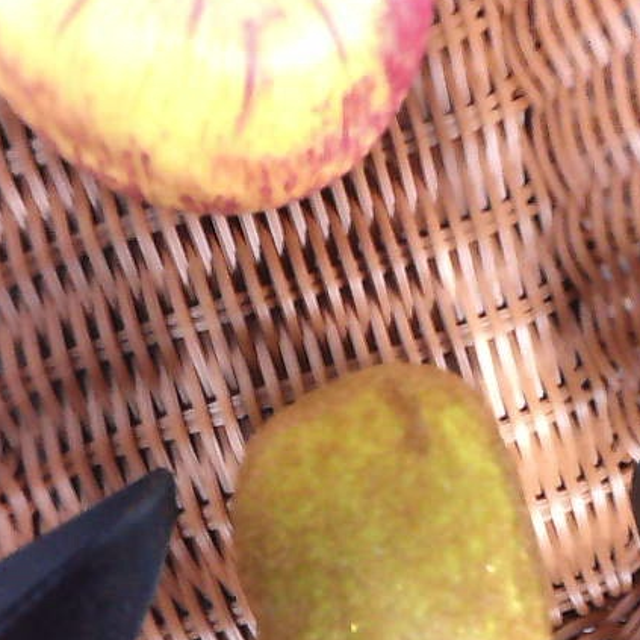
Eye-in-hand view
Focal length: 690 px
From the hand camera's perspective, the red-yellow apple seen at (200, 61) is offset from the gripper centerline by 71 mm up.
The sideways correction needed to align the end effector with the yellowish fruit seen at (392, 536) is 3 mm to the left.
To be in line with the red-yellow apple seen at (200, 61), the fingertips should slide 27 mm to the left.
